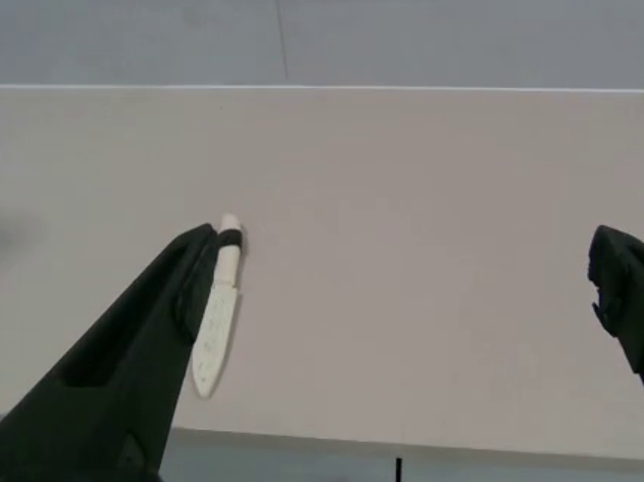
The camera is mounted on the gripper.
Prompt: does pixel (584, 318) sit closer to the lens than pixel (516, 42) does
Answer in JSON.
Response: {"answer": true}

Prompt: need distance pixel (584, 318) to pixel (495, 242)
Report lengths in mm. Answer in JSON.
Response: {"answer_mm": 101}

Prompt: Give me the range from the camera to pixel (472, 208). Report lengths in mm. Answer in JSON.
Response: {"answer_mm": 457}

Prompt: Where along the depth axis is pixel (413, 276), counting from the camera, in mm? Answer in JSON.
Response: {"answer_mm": 397}

